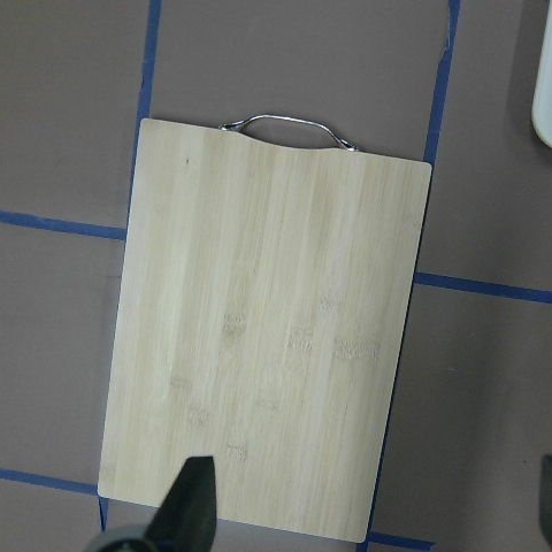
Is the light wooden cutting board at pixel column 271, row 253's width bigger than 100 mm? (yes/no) yes
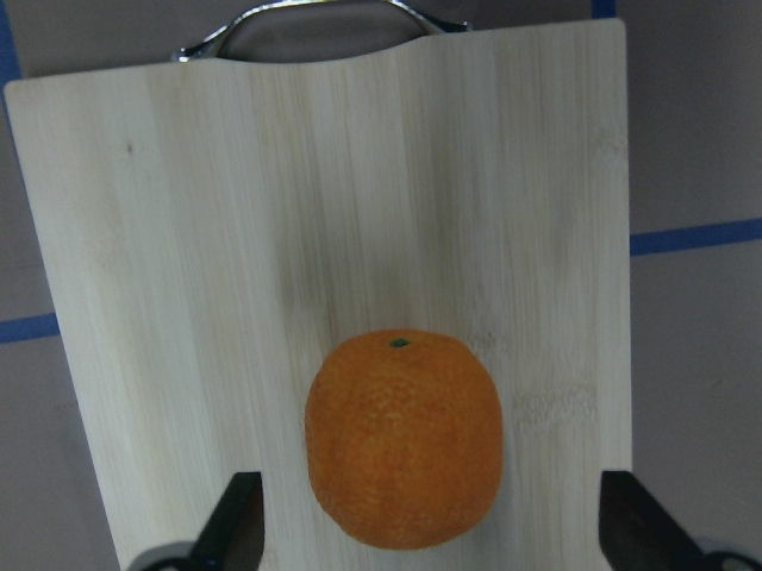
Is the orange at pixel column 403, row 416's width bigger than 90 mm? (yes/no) no
